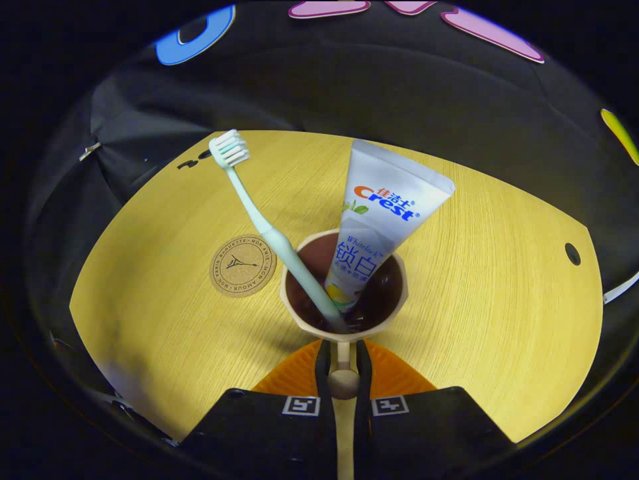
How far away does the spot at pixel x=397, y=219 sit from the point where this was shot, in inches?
It's 3.4 in away.

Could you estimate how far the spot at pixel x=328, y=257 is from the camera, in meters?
It's 0.161 m away.

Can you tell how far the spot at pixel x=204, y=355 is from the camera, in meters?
Maybe 0.177 m.

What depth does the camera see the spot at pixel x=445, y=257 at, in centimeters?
That's 21.8 cm.

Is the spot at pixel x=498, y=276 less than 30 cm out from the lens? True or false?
true

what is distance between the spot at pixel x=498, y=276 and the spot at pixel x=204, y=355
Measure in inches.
Somewhere around 14.2 in.

